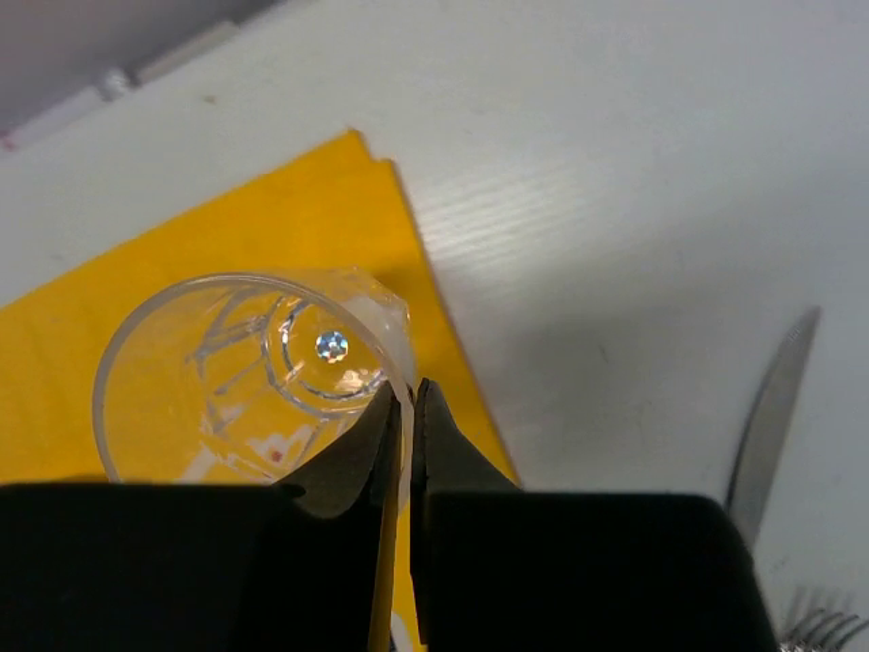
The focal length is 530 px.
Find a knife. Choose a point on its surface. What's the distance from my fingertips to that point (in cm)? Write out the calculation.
Where the fingertips would meet: at (412, 393), depth ~ 14.9 cm
Knife: at (765, 435), depth ~ 24.7 cm
Ahead = object depth - fingertip depth = 24.7 - 14.9 = 9.8 cm
Right of the fingertips ~ 16.1 cm
Down from the fingertips ~ 3.1 cm
Total distance = sqrt(ahead**2 + right**2 + down**2) = sqrt(9.8**2 + 16.1**2 + 3.1**2) = 19.1 cm
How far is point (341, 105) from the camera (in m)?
0.267
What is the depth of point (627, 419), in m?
0.259
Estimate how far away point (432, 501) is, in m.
0.035
